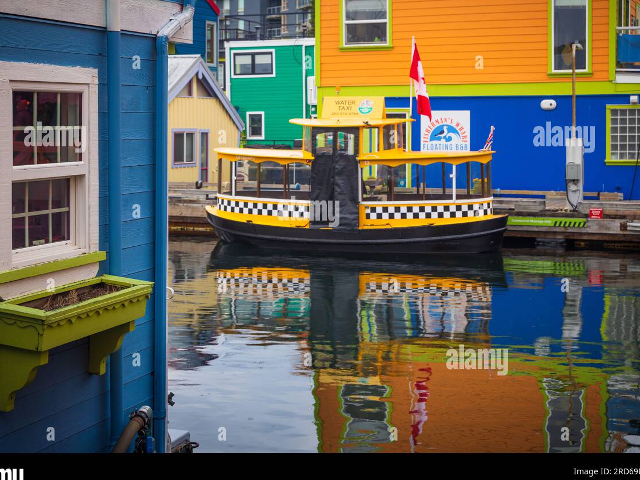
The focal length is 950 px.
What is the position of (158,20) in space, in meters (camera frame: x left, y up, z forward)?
(1.21, 1.65, 7.12)

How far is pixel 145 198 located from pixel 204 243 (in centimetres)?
2096

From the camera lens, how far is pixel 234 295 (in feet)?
63.7

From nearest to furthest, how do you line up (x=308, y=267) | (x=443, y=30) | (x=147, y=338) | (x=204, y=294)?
1. (x=147, y=338)
2. (x=204, y=294)
3. (x=308, y=267)
4. (x=443, y=30)

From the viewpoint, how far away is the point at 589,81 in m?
27.6

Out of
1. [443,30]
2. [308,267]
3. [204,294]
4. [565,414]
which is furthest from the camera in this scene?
[443,30]

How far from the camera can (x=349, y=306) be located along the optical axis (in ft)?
59.7

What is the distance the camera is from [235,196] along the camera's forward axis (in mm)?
26128

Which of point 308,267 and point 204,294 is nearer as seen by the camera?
point 204,294

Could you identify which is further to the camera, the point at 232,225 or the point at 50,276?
the point at 232,225

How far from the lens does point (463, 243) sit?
24092 mm

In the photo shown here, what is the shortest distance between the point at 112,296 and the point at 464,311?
12.3 meters

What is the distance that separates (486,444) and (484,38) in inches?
815

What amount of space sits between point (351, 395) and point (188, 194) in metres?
19.5

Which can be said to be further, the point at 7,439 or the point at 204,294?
the point at 204,294

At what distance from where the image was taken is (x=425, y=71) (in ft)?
95.3

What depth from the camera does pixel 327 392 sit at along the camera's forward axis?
11.9 metres

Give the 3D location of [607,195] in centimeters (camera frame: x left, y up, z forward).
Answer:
(-815, 127, 2711)

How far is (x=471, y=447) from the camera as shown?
31.7 ft

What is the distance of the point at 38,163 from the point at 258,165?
64.1ft

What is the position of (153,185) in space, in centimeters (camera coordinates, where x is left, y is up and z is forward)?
(126, 41, 720)

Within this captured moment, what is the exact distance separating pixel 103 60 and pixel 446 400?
6528 millimetres

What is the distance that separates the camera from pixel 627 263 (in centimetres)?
2328
